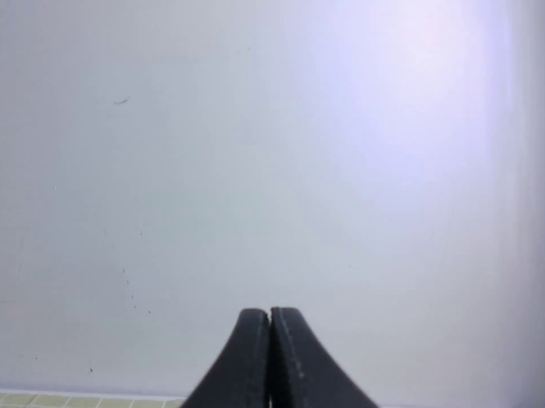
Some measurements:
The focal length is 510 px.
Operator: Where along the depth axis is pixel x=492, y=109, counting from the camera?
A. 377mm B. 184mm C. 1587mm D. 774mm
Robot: D
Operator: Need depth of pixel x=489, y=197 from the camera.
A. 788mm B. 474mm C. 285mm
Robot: A
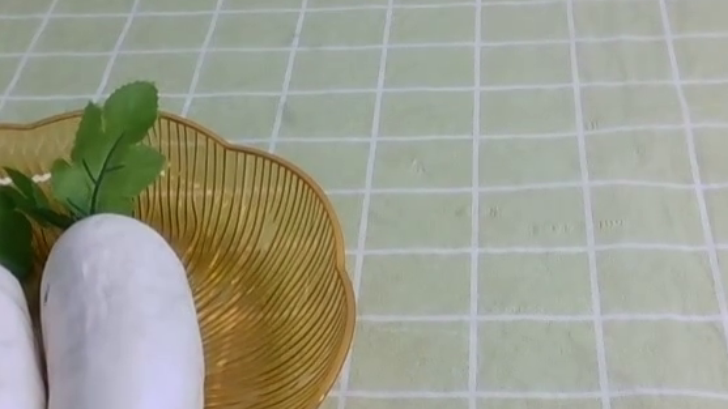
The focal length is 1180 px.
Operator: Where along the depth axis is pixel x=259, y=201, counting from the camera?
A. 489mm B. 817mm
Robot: A
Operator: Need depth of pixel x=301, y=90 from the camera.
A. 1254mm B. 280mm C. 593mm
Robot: C
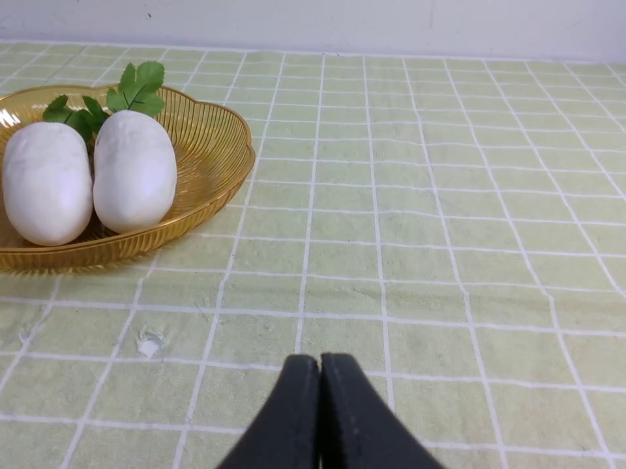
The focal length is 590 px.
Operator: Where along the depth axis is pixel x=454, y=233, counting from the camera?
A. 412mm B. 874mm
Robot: A
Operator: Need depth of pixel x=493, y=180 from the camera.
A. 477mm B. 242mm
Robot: A
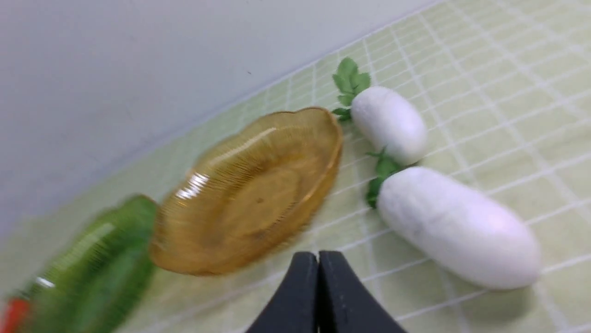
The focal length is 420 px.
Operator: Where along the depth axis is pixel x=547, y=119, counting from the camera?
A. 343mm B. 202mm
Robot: A
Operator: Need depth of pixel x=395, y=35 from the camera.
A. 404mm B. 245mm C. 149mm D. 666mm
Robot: D
